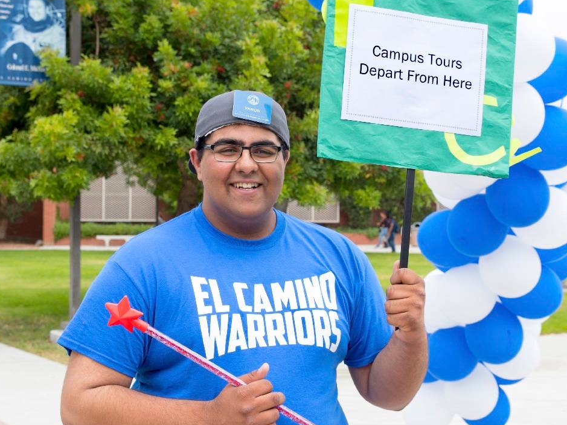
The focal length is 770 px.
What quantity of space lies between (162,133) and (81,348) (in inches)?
251

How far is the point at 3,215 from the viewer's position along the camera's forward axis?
30.0 meters

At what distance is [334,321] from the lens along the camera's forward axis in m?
2.10

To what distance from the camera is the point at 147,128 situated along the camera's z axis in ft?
26.9

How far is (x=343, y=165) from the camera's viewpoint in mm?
9061

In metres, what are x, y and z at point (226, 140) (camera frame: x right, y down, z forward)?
(-0.15, -0.19, 2.09)

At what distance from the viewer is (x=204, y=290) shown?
6.46 feet

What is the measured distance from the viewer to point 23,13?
846cm

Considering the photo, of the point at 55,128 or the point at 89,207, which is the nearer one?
the point at 55,128

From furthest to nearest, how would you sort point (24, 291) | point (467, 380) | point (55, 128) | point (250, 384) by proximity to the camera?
point (24, 291)
point (55, 128)
point (467, 380)
point (250, 384)

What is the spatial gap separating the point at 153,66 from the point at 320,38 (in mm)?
2043

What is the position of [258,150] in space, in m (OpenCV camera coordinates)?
(-0.07, -0.17, 2.12)

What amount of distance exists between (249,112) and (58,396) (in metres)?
5.22

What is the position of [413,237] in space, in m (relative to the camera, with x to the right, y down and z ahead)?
(5.83, 1.13, 34.76)

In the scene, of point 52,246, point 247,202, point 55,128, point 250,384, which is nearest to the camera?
point 250,384

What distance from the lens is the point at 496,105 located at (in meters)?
2.26

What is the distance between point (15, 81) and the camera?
8.26 meters

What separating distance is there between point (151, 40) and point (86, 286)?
6928 mm

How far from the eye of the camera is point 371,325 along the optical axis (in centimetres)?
225

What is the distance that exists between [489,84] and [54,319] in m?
9.54

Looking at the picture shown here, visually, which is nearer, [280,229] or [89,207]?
[280,229]

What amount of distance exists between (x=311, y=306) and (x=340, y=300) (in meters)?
0.13

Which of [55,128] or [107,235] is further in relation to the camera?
[107,235]
